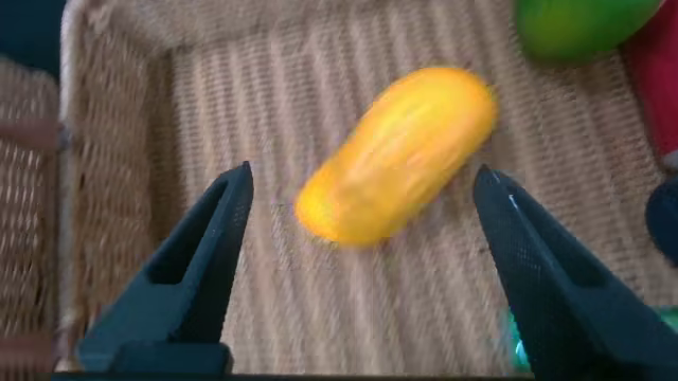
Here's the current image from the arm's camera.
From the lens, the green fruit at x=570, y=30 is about 18 cm away.
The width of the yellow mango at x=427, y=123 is 5 cm.
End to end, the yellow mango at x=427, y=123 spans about 11 cm.
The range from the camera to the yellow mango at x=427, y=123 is 17 cm.
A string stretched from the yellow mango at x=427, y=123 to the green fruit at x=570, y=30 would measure 9 cm.
